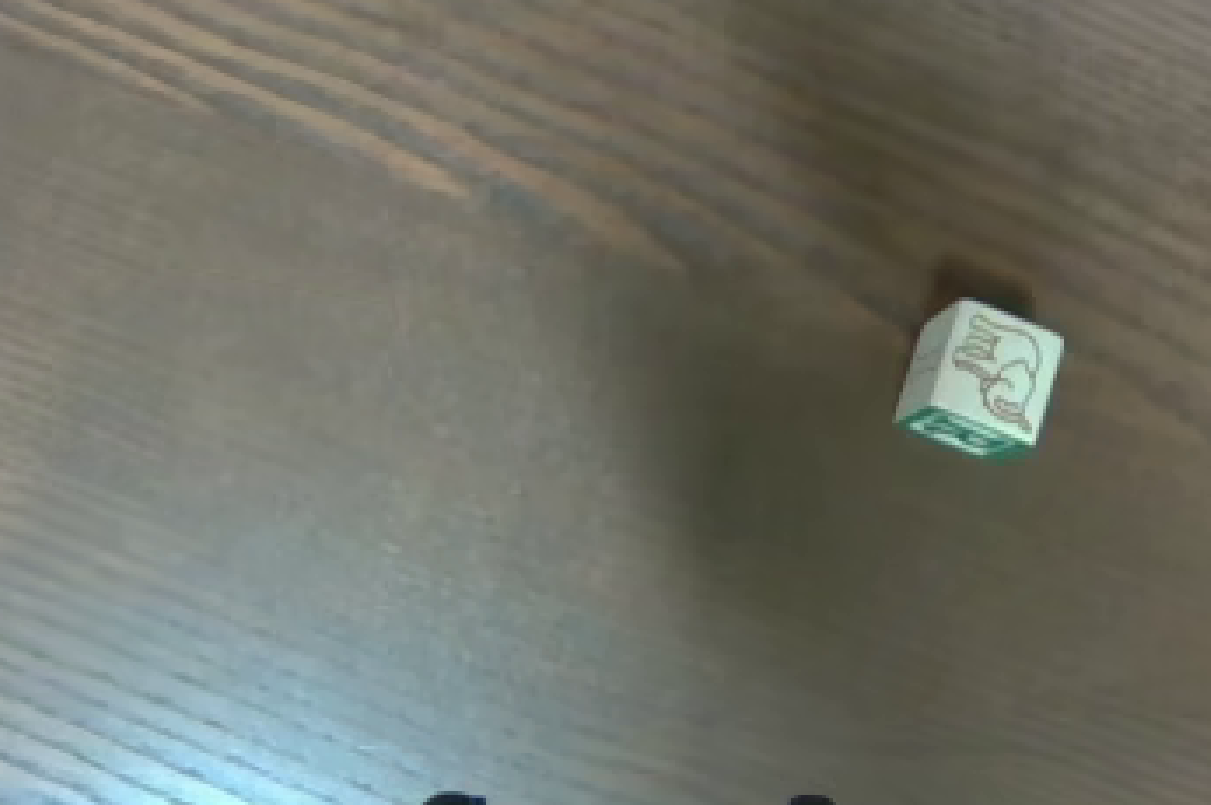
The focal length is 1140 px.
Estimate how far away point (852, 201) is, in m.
0.326
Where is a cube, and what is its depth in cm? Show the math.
Location: (981, 369)
Endpoints: (916, 359), (1049, 403)
Apparent size = √((1049 − 916)² + (403 − 359)²) = 140 px
True size ≈ 3.5 cm
Distance = focal length × true size / apparent size = 1140 × 3.5 / 140 = 28.5 cm
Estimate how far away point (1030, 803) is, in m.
0.306
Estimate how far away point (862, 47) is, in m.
0.334
